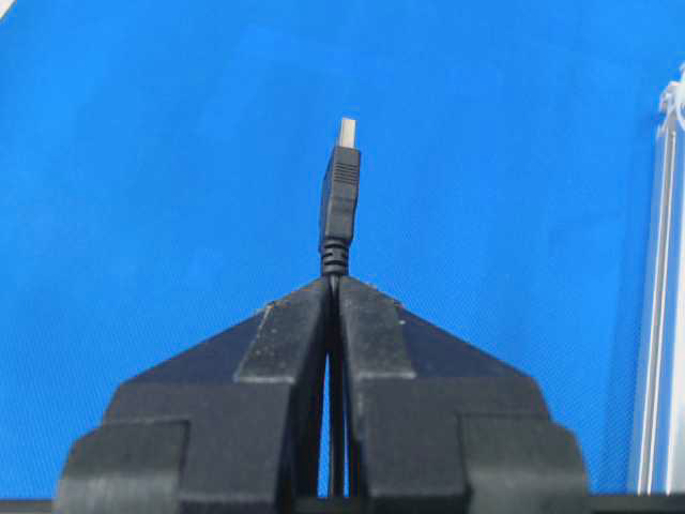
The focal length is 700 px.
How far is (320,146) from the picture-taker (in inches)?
11.77

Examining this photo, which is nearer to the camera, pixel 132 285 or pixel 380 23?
pixel 132 285

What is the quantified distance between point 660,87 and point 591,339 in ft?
0.458

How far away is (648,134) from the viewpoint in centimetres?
31.3

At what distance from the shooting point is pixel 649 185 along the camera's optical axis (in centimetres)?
30.0

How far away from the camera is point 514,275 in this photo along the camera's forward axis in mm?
275

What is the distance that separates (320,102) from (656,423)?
18.7cm

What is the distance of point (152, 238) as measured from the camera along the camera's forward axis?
27.3 centimetres

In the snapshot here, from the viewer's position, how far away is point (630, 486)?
239mm

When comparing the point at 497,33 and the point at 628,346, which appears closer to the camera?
the point at 628,346

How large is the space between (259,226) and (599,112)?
0.165m

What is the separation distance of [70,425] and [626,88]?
0.916 ft

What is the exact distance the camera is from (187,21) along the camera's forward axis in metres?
0.327

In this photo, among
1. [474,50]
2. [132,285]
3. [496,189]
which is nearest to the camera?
[132,285]

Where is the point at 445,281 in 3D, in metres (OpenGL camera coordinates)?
(0.042, -0.006, -0.273)

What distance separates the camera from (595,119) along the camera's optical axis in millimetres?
315

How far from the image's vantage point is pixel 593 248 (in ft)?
0.930

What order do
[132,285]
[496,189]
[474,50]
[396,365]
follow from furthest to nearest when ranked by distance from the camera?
[474,50] → [496,189] → [132,285] → [396,365]

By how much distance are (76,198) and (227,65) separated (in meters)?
0.092

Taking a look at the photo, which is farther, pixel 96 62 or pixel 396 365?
pixel 96 62

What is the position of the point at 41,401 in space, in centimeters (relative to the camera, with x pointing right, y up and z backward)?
(-10.3, -4.7, -24.1)

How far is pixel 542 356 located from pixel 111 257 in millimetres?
168

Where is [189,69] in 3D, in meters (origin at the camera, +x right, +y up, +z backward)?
(-0.067, 0.089, -0.314)
